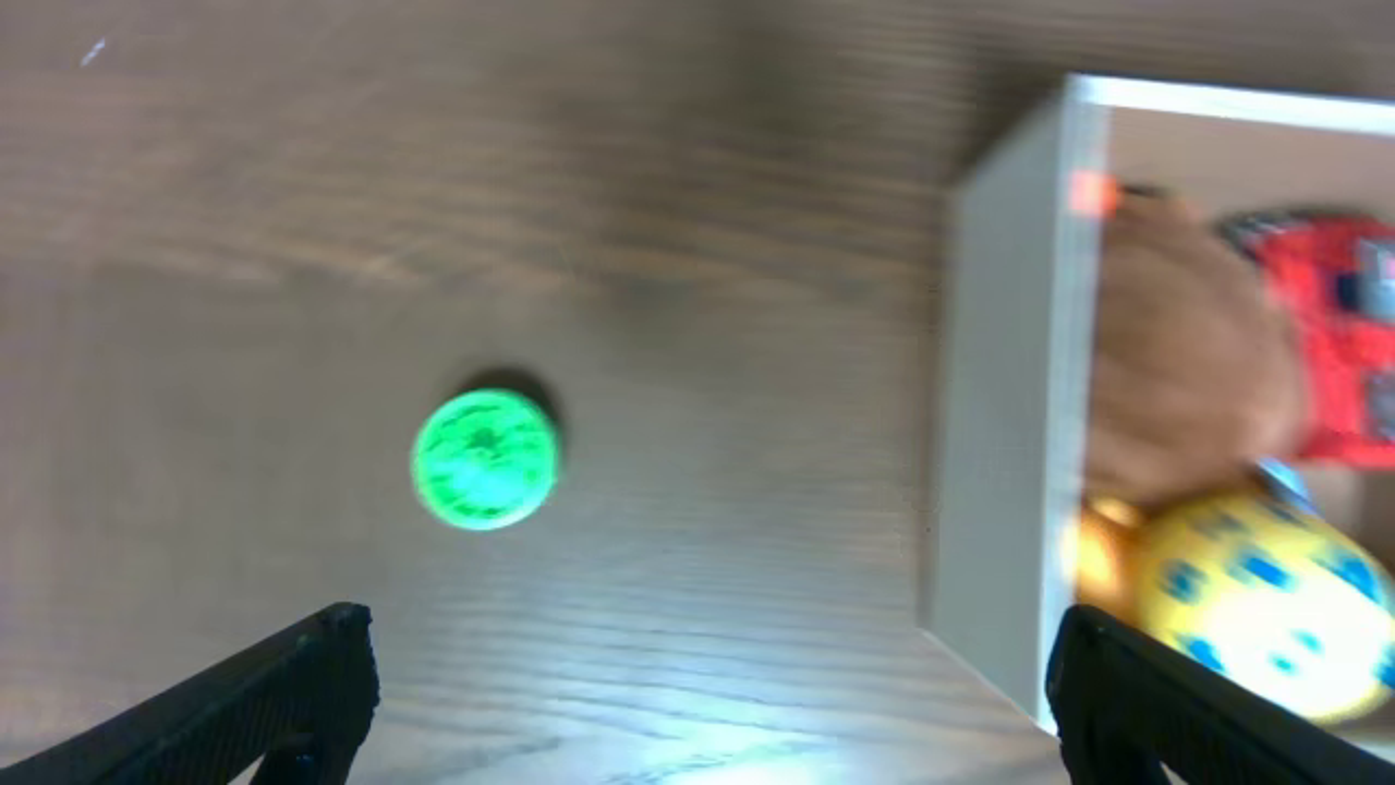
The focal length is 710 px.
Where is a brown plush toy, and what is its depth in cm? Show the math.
Pixel: (1199, 395)
Opposite edges: (1192, 492), (1208, 229)
Size in the image = sqrt((1208 - 1192)^2 + (492 - 229)^2) = 263 px
Actual size: about 8.4 cm
Depth = focal length * actual size / size in the image = 710 * 8.4 / 263 = 22.7 cm
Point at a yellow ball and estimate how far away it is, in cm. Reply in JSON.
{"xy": [1267, 596], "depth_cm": 19.6}
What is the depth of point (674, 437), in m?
0.292
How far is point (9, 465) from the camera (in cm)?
28.0
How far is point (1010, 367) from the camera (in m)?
0.229
